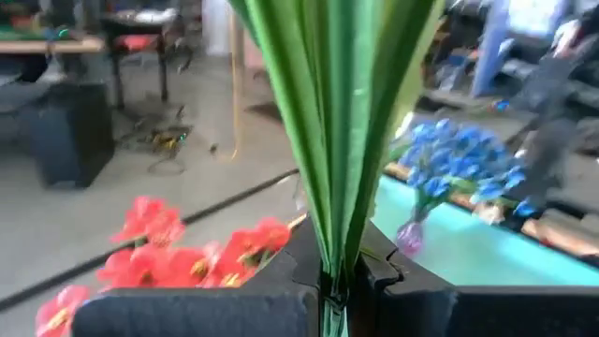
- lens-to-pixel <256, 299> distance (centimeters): 3.4
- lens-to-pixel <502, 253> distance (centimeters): 70.0
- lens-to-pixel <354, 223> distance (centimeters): 7.4
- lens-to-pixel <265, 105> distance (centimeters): 399.9
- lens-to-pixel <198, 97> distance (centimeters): 388.2
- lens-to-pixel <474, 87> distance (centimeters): 96.4
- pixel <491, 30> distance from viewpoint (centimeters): 89.6
